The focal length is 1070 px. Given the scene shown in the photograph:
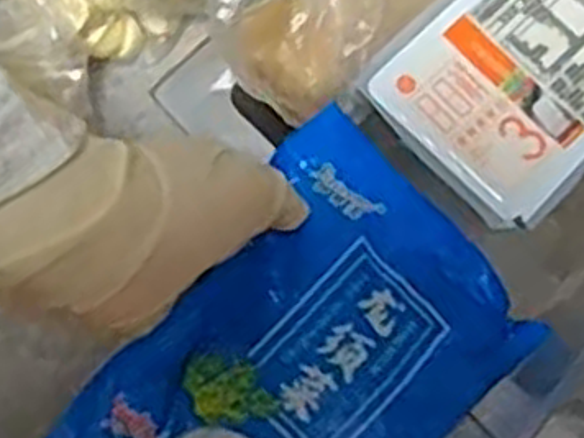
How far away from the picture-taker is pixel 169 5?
45.7 centimetres

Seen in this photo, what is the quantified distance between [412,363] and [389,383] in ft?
0.04

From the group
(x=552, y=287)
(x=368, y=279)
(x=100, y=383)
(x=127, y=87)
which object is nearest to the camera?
(x=100, y=383)

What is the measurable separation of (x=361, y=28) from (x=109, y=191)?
148 millimetres

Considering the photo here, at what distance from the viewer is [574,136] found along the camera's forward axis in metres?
0.45

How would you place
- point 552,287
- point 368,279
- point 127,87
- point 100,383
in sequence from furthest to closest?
point 552,287, point 127,87, point 368,279, point 100,383

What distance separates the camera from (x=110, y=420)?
40.2 centimetres

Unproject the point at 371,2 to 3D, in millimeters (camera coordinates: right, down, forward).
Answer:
(31, -86, 429)

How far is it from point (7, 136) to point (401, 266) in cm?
19.0

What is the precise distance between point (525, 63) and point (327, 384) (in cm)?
15.8

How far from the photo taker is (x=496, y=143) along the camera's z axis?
44.4cm

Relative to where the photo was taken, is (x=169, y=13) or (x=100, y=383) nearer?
(x=100, y=383)

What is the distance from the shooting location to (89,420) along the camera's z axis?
39.1cm

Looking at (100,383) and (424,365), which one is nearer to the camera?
(100,383)

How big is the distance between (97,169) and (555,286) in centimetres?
37.1

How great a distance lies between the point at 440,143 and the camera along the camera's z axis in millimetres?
444

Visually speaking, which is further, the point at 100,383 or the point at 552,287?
the point at 552,287

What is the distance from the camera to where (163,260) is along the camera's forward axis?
1.133ft

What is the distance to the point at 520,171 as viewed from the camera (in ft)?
1.45

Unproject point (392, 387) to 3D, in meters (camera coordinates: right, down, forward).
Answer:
(0.039, 0.065, 0.421)

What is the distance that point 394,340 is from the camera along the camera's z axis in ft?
1.40

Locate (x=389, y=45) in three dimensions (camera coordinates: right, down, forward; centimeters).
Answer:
(4.0, -7.2, 44.9)

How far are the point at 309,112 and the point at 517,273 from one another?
0.821 feet
